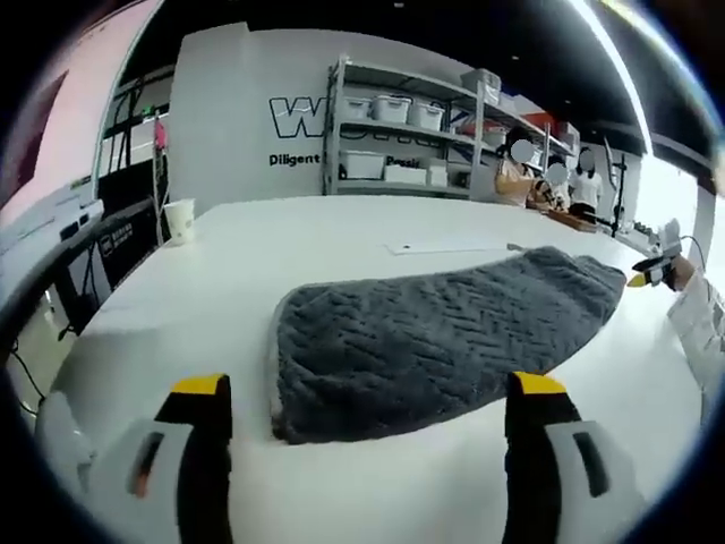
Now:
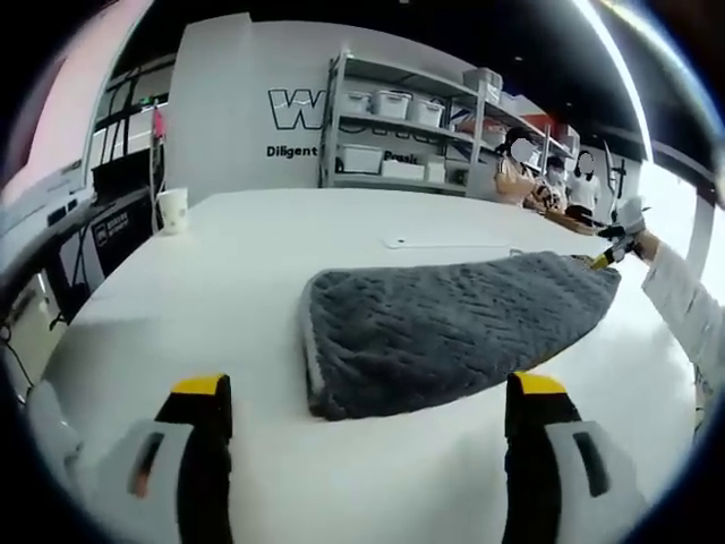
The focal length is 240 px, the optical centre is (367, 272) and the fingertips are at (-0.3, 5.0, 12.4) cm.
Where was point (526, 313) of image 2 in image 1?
[517, 325]
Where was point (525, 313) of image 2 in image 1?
[516, 325]
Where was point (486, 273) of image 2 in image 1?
[476, 282]
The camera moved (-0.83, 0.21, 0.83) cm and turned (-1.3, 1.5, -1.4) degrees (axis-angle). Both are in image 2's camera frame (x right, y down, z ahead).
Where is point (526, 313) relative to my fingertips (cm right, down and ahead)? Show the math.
Same point in image 1: (517, 325)
Lens distortion: too large to triangulate
Depth by eye ≈ 20.7 cm
Right of the camera ≈ 16.5 cm
Down from the camera ≈ 4.2 cm
From the fingertips = (right, down, depth) - fingertips = (16.5, 4.2, 20.7) - (-0.3, 5.0, 12.4) = (16.8, -0.8, 8.3) cm
Between the fingers? no
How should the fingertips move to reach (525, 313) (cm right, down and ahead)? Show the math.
Same point in image 1: (516, 325)
Lens distortion: too large to triangulate
Depth by eye ≈ 20.7 cm
Right of the camera ≈ 16.4 cm
Down from the camera ≈ 4.2 cm
From the fingertips = (right, down, depth) - fingertips = (16.4, 4.2, 20.7) - (-0.3, 5.0, 12.4) = (16.7, -0.8, 8.3) cm
Between the fingers? no
